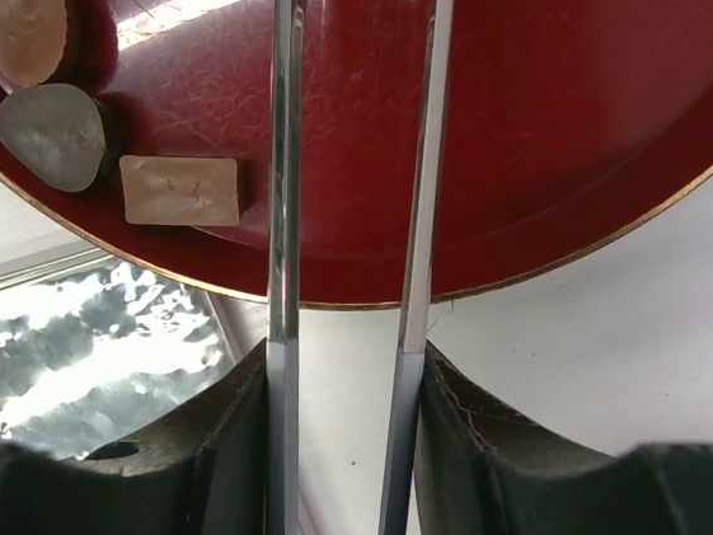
### Turning the camera which way, left or right, would succeed in moving the red plate at pixel x=624, y=75 toward the centre of the frame?
Right.

### For a person standing where the camera is and facing the same way, which hand, right or left, is farther from the red plate at pixel x=624, y=75?
Left.

